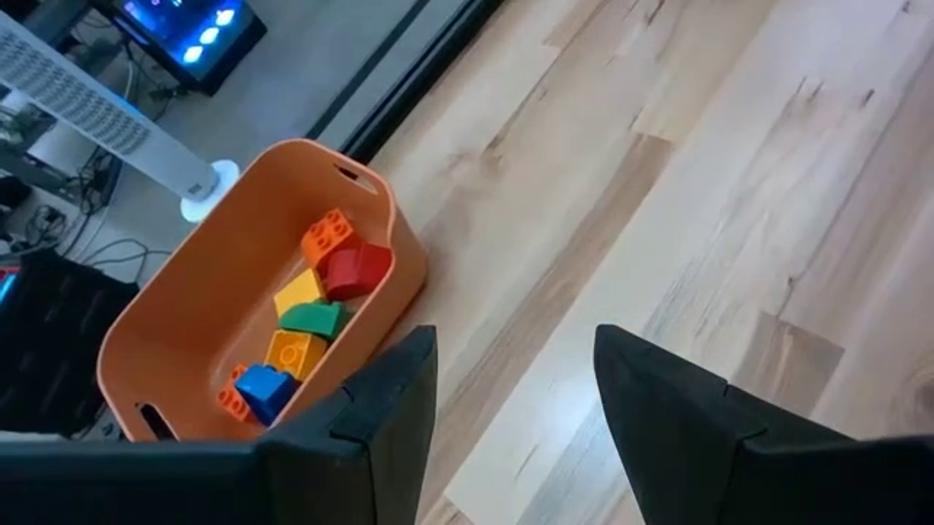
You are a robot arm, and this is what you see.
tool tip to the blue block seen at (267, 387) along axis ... 15.5 cm
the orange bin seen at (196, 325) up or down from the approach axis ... down
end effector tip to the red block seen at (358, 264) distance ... 24.4 cm
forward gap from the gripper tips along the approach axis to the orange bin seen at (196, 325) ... 21.9 cm
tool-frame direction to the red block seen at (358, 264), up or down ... down
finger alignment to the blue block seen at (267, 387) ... left by 13.9 cm and down by 11.7 cm
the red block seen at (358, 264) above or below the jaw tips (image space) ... above
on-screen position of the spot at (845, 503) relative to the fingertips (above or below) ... below
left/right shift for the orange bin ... left by 21.8 cm
